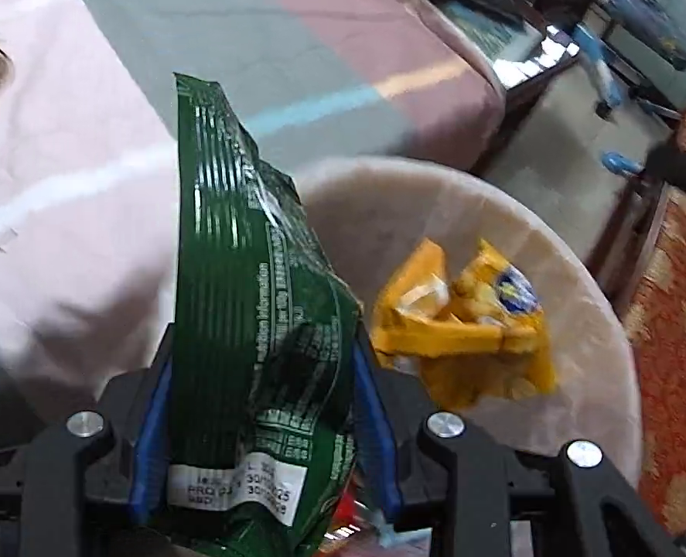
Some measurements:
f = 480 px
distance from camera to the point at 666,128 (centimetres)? 178.7 centimetres
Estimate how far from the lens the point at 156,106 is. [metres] 0.258 metres
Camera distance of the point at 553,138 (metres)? 1.304 metres
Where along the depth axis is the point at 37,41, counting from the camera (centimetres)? 25.5 centimetres
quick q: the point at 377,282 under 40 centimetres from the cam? yes
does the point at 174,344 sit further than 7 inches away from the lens no
